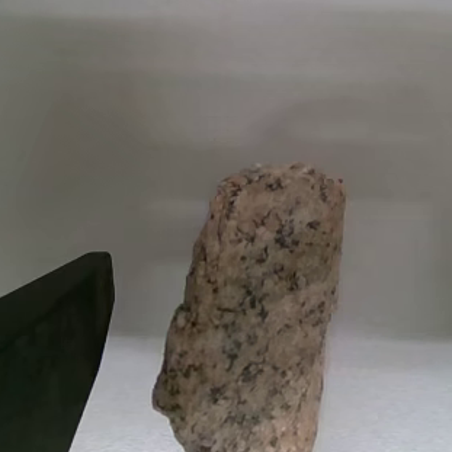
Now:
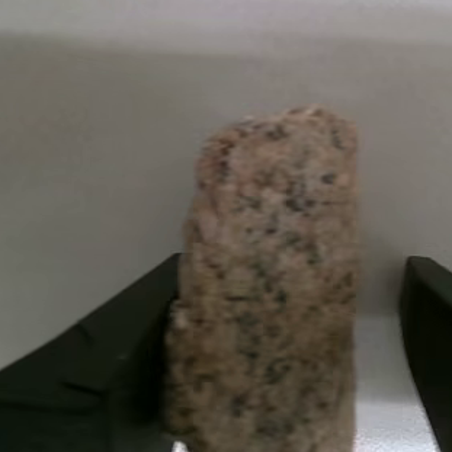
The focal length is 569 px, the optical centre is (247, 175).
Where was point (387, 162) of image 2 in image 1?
[390, 173]
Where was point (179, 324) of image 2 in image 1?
on the gripper
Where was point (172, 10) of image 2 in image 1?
[204, 52]
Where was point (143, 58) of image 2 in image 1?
[181, 93]
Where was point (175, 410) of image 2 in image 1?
on the gripper
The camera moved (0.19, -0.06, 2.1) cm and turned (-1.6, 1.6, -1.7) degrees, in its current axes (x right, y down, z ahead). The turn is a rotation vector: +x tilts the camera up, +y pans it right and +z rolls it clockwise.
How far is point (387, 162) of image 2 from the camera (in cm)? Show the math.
Same point in image 1: (390, 173)
Lens distortion: small
Without the rotation = (390, 173) rotated by (1.6, -1.6, 1.7) degrees = (374, 161)
Disparity in x = 374 - 387 = -13 px
Pixels from centre = 374 - 247 = 127 px
Depth = (focal length × move right - pixels from centre × move ahead) / disparity = (569 × 0.19 - 127 × 2.1) / (-13) = (108.11 - 266.7) / (-13) = -158.59 / (-13) = 12.2 cm
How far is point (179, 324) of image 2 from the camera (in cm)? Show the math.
Same point in image 1: it moves with the camera, so can't triangulate
Estimated depth ≈ 8.0 cm
